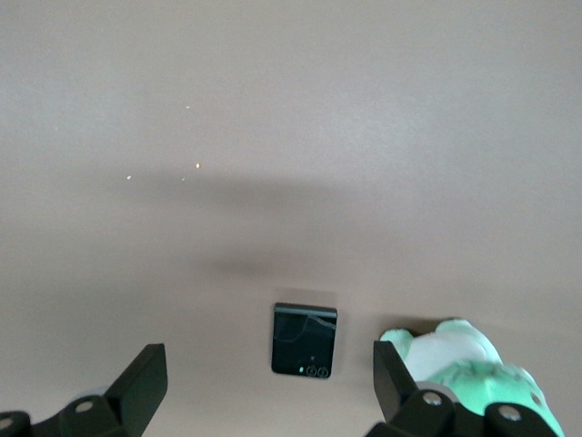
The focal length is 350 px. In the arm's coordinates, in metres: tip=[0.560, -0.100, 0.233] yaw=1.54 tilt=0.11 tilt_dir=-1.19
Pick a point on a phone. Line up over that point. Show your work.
Phone: pixel (304, 340)
Spot straight below the gripper: (301, 241)
Gap right in the picture: about 0.001 m
Gap up in the picture: about -0.113 m
Picture right, in the arm's axes = (cos(yaw), sin(yaw)) = (cos(1.54), sin(1.54)) = (0.031, 1.000)
Picture up, in the arm's axes = (-sin(yaw), cos(yaw)) = (-1.000, 0.031)
Move = gap right * picture right + gap up * picture up = 0.001 * (0.031, 1.000) + (-0.113) * (-1.000, 0.031) = (0.113, -0.003) m
New position = tip + move = (0.560, -0.100) + (0.113, -0.003) = (0.673, -0.103) m
Length of the move = sqrt(0.113^2 + (-0.003)^2) = 0.113 m
Lined up already (within 0.02 m)? 0.113 >= 0.02, so no
